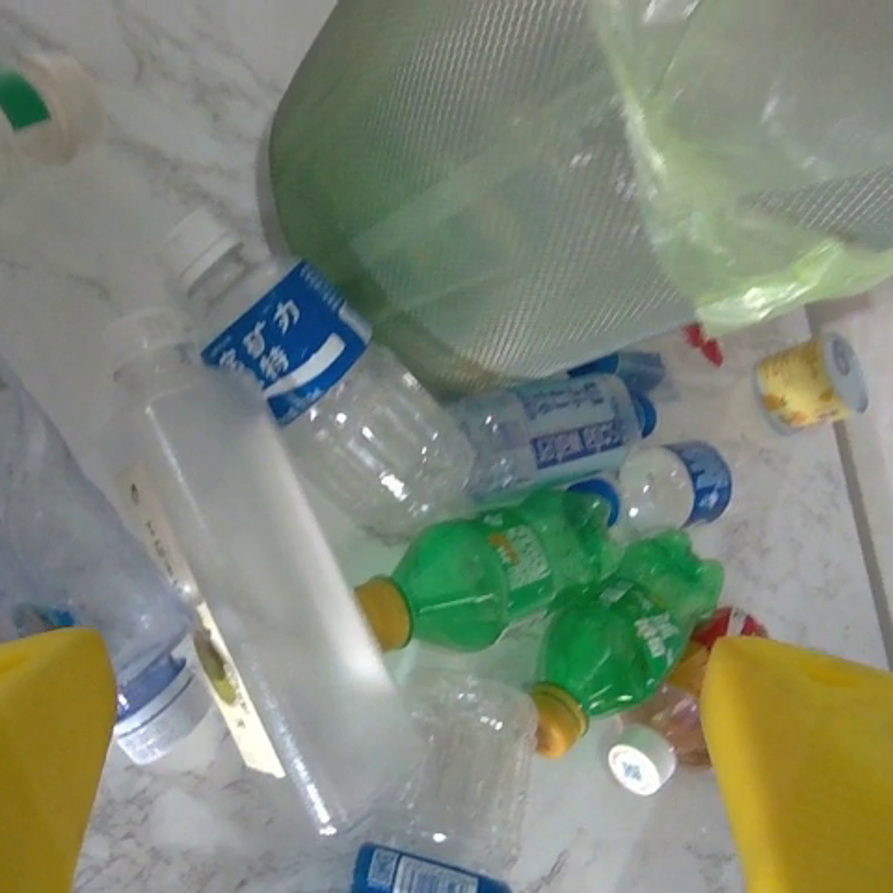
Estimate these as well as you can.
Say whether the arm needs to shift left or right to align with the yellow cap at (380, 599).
left
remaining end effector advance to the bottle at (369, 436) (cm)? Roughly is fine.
20cm
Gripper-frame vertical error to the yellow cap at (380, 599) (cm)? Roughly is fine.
down 13cm
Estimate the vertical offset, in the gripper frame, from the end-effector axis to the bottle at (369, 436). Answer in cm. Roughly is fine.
down 8cm
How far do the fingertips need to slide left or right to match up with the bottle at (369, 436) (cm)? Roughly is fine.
left 2cm
